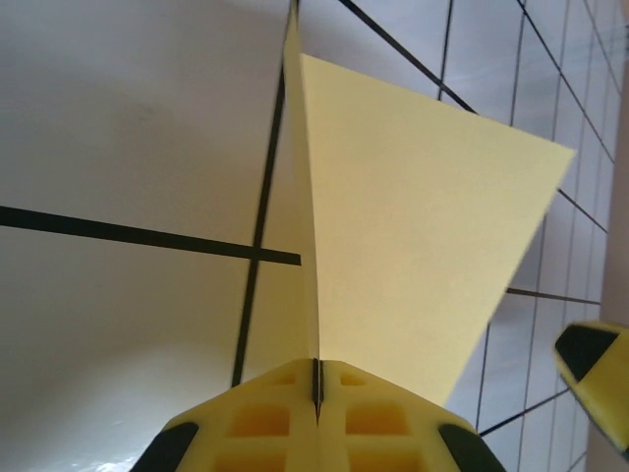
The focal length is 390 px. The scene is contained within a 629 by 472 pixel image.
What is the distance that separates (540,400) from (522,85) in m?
0.280

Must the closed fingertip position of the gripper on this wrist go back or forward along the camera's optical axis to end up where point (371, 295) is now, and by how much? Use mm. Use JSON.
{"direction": "forward", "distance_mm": 31}

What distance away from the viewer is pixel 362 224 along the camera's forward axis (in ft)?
0.389

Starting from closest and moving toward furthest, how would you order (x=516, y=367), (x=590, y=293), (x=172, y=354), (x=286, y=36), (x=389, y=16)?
(x=172, y=354) < (x=286, y=36) < (x=389, y=16) < (x=516, y=367) < (x=590, y=293)

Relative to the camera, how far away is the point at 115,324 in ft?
0.316

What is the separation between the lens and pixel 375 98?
0.113 metres

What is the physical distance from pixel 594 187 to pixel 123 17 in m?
0.542

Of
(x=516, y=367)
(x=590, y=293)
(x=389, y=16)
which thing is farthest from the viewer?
(x=590, y=293)

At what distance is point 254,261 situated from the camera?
0.125 meters

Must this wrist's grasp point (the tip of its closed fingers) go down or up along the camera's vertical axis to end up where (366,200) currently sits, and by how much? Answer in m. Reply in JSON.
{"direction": "up", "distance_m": 0.046}

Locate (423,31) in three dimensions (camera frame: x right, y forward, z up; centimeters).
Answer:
(5.3, 18.6, 10.0)

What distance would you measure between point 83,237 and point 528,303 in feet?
1.080

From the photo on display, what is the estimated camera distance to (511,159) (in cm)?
14.9

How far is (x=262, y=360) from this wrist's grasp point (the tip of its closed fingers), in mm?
41

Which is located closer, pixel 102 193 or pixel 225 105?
pixel 102 193

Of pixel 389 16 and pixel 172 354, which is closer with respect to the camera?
pixel 172 354

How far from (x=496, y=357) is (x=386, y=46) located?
0.223 m

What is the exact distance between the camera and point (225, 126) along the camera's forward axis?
0.377ft

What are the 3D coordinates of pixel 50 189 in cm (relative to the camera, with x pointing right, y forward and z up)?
(-5.8, 8.5, 1.1)

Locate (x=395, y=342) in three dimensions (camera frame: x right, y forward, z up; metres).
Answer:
(0.029, 0.134, -0.036)

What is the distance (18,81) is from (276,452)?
0.291 feet

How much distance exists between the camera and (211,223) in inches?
4.47

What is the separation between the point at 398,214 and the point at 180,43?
0.080 metres

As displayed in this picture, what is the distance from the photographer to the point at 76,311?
9.0 cm

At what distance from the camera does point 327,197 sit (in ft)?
0.366

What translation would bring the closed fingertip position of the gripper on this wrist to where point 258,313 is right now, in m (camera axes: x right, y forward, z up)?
(-0.019, 0.033, 0.010)
